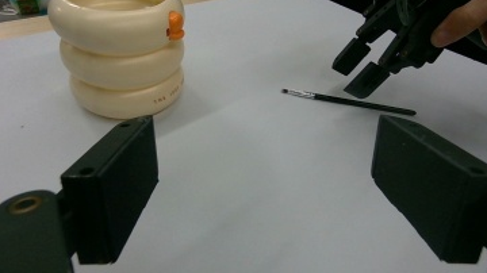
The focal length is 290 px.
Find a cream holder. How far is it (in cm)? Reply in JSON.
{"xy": [115, 12], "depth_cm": 20.5}
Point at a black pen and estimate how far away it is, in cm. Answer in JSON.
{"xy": [305, 93], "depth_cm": 32.9}
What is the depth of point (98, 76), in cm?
22.5
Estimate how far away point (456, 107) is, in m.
0.35
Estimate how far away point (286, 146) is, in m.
0.27
